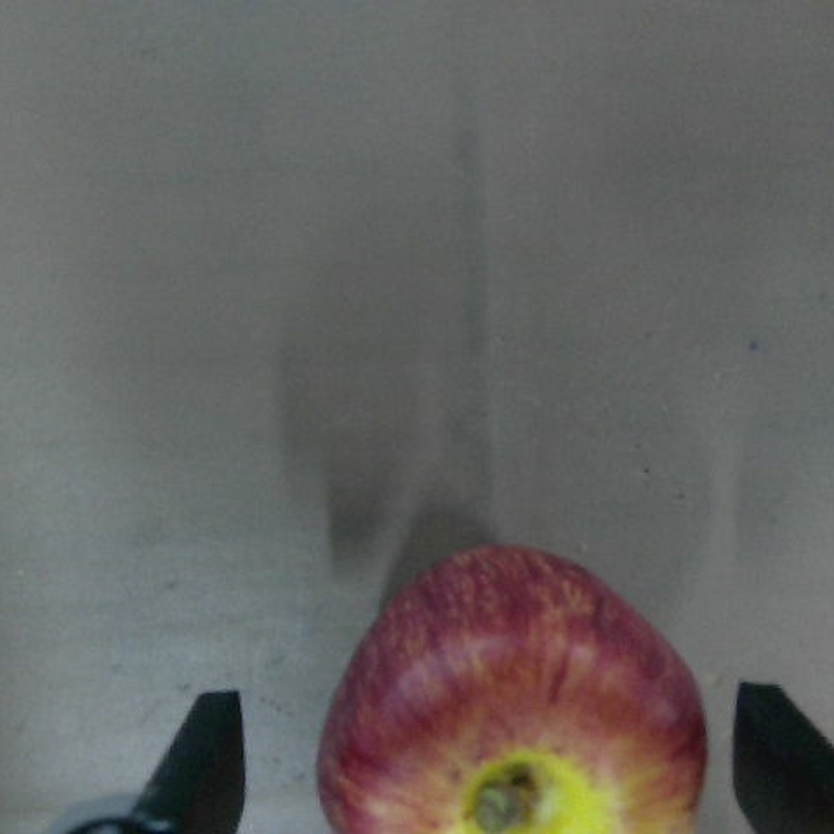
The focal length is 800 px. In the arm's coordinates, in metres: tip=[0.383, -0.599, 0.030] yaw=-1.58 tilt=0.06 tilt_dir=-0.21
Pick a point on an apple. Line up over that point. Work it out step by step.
Apple: pixel (511, 699)
Where the gripper would land: (485, 713)
Offset right in the picture ≈ 0.001 m
Offset up in the picture ≈ 0.019 m
Picture right, in the arm's axes = (cos(yaw), sin(yaw)) = (cos(-1.58), sin(-1.58)) = (-0.009, -1.000)
Picture up, in the arm's axes = (-sin(yaw), cos(yaw)) = (1.000, -0.009)
Move = offset right * picture right + offset up * picture up = 0.001 * (-0.009, -1.000) + 0.019 * (1.000, -0.009) = (0.019, -0.001) m
Goal = tip + move = (0.383, -0.599) + (0.019, -0.001) = (0.402, -0.600) m
Distance to move = sqrt(0.019^2 + (-0.001)^2) = 0.019 m
Lined up before moving (within 0.02 m)? 0.019 < 0.02, so yes
